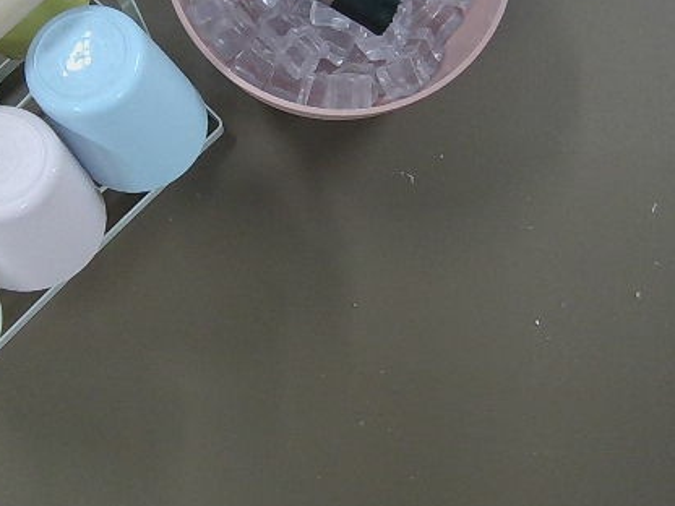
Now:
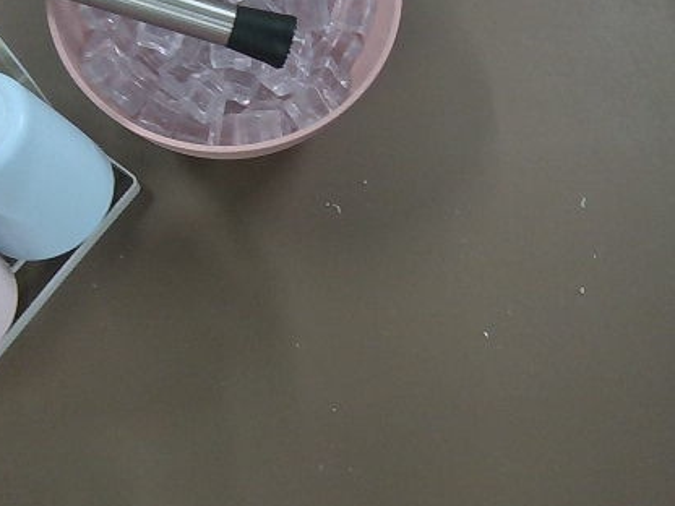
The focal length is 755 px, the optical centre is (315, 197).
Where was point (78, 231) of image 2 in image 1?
[169, 171]
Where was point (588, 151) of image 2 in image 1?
[667, 155]
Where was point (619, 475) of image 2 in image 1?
[643, 473]
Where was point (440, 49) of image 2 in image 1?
[536, 31]
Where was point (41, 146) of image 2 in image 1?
[151, 90]
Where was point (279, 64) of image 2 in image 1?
[380, 31]
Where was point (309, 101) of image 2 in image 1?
[402, 71]
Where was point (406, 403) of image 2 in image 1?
[450, 373]
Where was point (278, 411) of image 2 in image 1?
[327, 362]
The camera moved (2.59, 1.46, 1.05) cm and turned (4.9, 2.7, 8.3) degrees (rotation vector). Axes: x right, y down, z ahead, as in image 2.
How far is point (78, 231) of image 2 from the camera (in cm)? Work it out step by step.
Same point in image 1: (169, 171)
Lens distortion: small
Without the rotation = (169, 171) rotated by (-4.9, -2.7, -8.3) degrees = (134, 260)
Disparity in x = 134 - 78 = 56 px
Pixels from centre = 134 - 315 = -181 px
Depth = (focal length * move right - pixels from centre * move ahead) / disparity = (755 * 2.59 - (-181) * 1.05) / 56 = (1955.45 - (-190.05)) / 56 = 2145.5 / 56 = 38.3 cm
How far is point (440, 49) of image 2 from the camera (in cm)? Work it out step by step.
Same point in image 1: (536, 31)
Lens distortion: small
Without the rotation = (536, 31) rotated by (-4.9, -2.7, -8.3) degrees = (474, 72)
Disparity in x = 474 - 440 = 34 px
Pixels from centre = 474 - 315 = 159 px
Depth = (focal length * move right - pixels from centre * move ahead) / disparity = (755 * 2.59 - 159 * 1.05) / 34 = (1955.45 - 166.95) / 34 = 1788.5 / 34 = 52.6 cm
